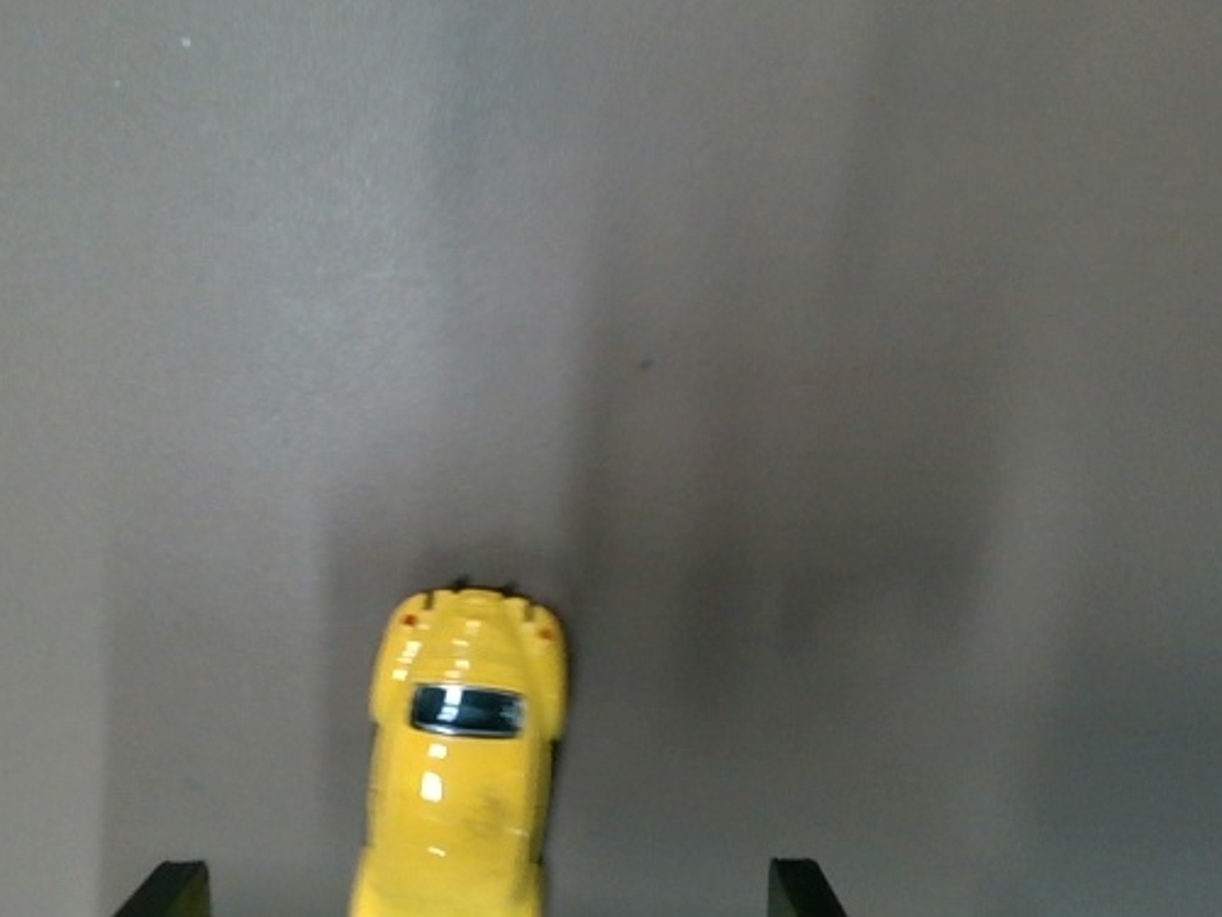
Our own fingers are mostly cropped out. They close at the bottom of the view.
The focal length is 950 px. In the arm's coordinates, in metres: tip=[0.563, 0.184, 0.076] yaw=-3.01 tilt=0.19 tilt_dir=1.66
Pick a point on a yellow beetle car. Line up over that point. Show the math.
Yellow beetle car: at (471, 667)
Spot straight below the gripper: (508, 719)
Offset right in the image ≈ -0.009 m
Offset up in the image ≈ 0.011 m
Image right, in the arm's axes = (cos(yaw), sin(yaw)) = (cos(-3.01), sin(-3.01)) = (-0.991, -0.131)
Image up, in the arm's axes = (-sin(yaw), cos(yaw)) = (0.131, -0.991)
Move = offset right · image right + offset up · image up = -0.009 · (-0.991, -0.131) + 0.011 · (0.131, -0.991) = (0.010, -0.010) m
Target = tip + move = (0.563, 0.184) + (0.010, -0.010) = (0.573, 0.174) m
Distance to move = √(0.010² + (-0.010)²) = 0.014 m
Already lined up (within 0.02 m)? 0.014 < 0.02, so yes
